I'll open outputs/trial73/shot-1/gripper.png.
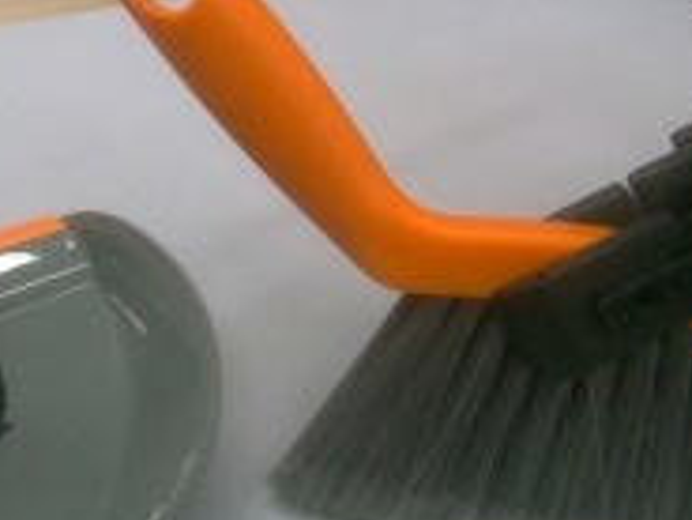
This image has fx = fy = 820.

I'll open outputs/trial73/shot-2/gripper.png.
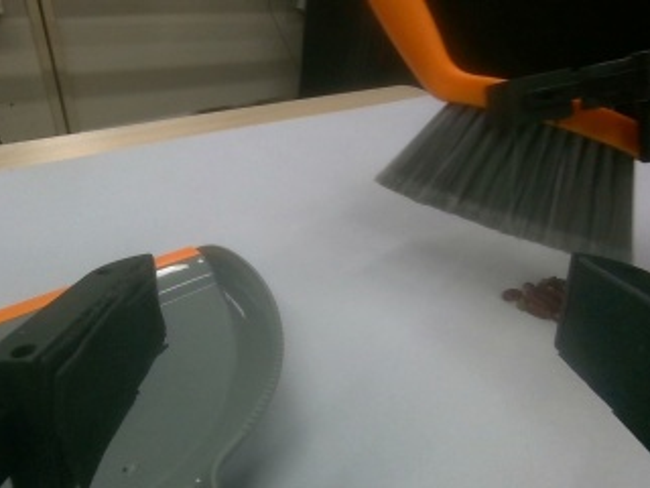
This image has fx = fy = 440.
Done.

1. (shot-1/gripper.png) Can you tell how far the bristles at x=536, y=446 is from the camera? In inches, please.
8 inches
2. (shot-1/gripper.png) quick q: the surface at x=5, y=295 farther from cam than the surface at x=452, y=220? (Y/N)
Y
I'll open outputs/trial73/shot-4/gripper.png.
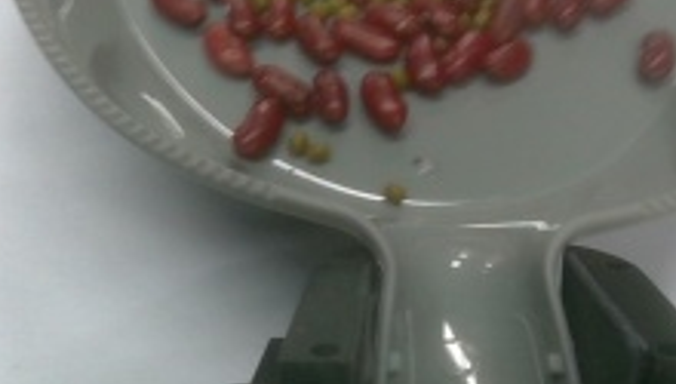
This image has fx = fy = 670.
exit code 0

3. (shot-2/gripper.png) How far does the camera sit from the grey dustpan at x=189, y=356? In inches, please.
8 inches
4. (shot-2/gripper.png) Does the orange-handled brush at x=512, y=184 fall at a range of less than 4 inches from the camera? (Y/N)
N
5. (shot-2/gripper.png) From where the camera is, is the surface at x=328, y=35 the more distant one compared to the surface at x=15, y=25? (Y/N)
Y
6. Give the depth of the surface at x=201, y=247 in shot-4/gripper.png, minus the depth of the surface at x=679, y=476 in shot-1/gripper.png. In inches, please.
-3 inches
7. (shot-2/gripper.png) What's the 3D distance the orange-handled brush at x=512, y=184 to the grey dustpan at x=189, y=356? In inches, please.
7 inches
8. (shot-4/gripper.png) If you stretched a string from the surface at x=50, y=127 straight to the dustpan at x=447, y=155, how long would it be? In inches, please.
3 inches
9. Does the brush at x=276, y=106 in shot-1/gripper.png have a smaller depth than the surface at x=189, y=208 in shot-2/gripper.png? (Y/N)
Y
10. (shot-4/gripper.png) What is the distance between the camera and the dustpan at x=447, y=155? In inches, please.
5 inches
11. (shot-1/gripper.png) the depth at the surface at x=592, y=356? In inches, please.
7 inches
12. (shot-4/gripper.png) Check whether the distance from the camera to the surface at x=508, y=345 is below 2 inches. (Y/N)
N
